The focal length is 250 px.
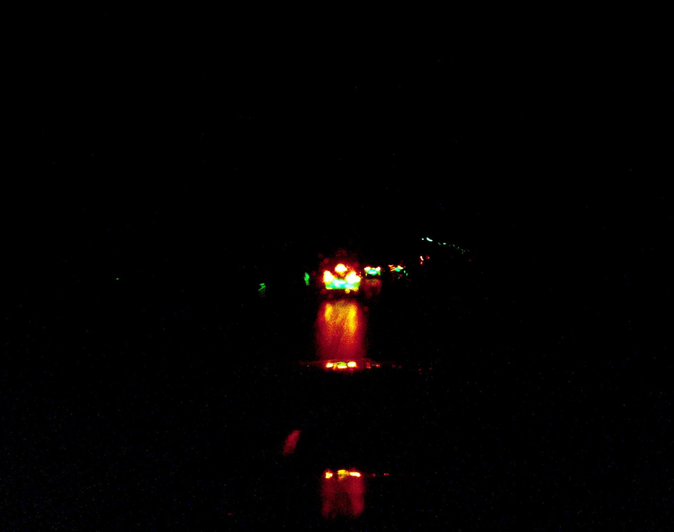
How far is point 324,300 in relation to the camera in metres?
11.6

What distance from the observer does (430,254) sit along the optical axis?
19.4 metres

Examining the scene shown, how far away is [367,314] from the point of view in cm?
774

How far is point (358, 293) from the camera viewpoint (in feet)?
41.2

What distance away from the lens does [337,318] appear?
7211 mm

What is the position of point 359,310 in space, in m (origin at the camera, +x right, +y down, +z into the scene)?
(0.61, 1.52, 8.52)

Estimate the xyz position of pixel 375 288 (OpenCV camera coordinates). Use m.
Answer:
(2.09, 1.47, 15.78)

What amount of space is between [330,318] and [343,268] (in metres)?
5.34

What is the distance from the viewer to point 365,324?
20.7 ft

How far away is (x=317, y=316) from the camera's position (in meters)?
7.49

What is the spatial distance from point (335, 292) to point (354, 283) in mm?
1027

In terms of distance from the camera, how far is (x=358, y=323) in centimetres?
669

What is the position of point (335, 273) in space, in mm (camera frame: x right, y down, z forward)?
(-304, 424, 11968)

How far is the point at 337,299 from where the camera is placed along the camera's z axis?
11.4 metres
